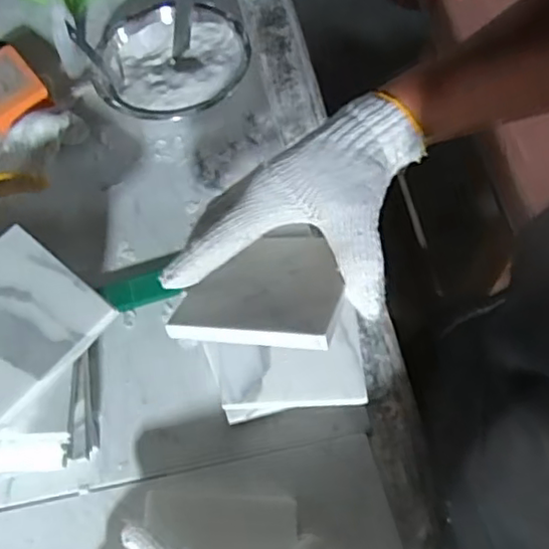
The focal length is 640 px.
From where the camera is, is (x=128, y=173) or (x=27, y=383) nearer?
(x=27, y=383)

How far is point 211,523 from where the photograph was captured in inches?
16.39

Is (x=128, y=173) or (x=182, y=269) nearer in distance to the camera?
(x=182, y=269)

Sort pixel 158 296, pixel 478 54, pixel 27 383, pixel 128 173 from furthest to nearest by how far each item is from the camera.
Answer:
pixel 128 173 → pixel 158 296 → pixel 478 54 → pixel 27 383

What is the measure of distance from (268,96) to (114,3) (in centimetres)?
22.5

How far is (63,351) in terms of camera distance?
1.243 ft

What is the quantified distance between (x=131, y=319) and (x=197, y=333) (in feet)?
0.501

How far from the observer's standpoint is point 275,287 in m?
0.399

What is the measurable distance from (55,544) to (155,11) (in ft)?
1.609

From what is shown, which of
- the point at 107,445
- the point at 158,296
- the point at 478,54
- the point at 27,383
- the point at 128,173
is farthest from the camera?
the point at 128,173

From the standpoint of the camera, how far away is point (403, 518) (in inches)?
18.31

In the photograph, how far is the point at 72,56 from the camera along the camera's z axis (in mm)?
615

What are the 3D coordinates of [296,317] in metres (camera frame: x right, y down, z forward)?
(0.011, 0.024, 0.370)

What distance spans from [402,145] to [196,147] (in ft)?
0.800

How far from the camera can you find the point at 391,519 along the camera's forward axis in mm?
463

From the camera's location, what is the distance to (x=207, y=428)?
48.1 cm

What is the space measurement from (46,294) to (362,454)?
0.816ft

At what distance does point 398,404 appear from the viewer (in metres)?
0.501

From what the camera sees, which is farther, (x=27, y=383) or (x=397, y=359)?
(x=397, y=359)

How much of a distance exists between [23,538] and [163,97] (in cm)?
38.1

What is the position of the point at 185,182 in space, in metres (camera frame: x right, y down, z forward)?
(-0.082, -0.084, 0.578)

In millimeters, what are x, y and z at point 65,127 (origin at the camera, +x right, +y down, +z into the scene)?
(-187, -132, 552)

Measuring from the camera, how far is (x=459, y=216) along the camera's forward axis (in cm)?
133.3
